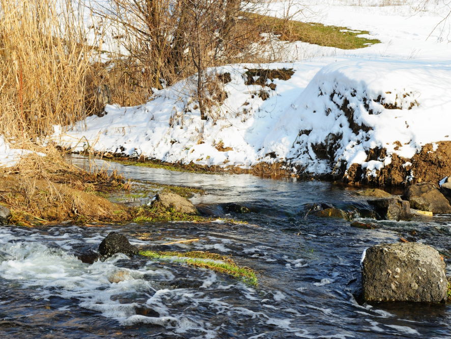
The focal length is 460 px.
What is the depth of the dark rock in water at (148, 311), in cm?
392.2
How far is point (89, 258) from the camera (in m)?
5.090
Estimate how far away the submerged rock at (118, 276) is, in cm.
455.5
